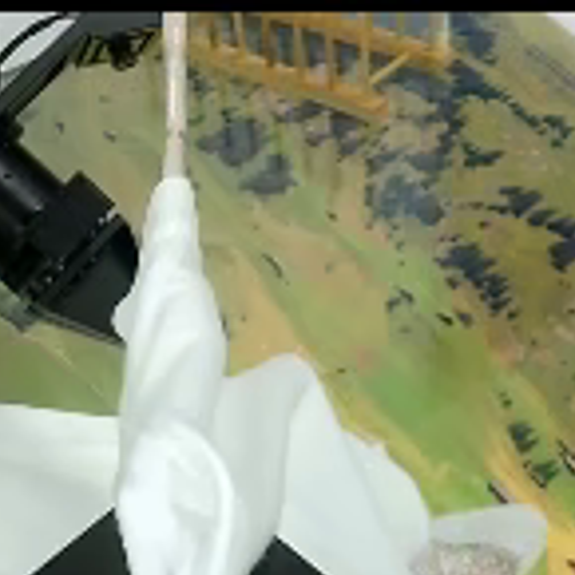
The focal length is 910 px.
- Is it more than 10 inches from the camera to pixel column 521, row 458?
- Yes
- What's the camera's distance to pixel column 255, row 299, in inches?
- It's 27.9 inches away.
- What's the depth of pixel column 509, row 469 in this frame, in inches?
- Roughly 22.5 inches.
- Checking: how far is pixel column 21, row 545 from my camera right now, in inches?
- I'd say 21.2 inches.
